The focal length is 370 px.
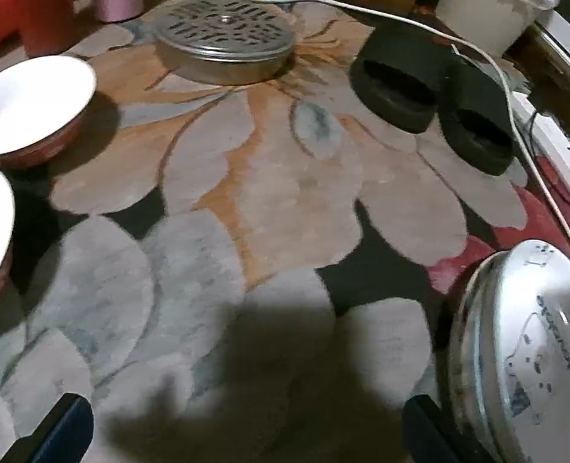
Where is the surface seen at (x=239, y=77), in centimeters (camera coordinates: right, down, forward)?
(-3.7, -14.0, 31.2)

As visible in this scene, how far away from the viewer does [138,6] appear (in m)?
0.354

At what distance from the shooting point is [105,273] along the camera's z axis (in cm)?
20.5

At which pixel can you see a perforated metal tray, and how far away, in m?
[223,38], 0.300 m

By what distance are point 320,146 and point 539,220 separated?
0.267 meters

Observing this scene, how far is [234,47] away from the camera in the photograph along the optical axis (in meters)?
0.292

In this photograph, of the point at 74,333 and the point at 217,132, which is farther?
the point at 217,132

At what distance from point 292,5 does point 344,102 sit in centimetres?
22.4

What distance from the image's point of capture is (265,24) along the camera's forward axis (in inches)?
13.00

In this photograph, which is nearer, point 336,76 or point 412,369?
point 412,369

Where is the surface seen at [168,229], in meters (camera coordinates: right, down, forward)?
(-0.074, -0.003, 0.231)

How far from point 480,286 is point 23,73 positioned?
0.371m

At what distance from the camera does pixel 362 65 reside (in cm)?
34.9

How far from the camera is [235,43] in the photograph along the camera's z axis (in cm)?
29.6

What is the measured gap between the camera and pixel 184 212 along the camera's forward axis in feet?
0.787

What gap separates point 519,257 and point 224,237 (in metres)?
0.204

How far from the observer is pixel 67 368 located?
0.171 m

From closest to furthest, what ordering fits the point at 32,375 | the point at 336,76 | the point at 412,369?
1. the point at 32,375
2. the point at 412,369
3. the point at 336,76
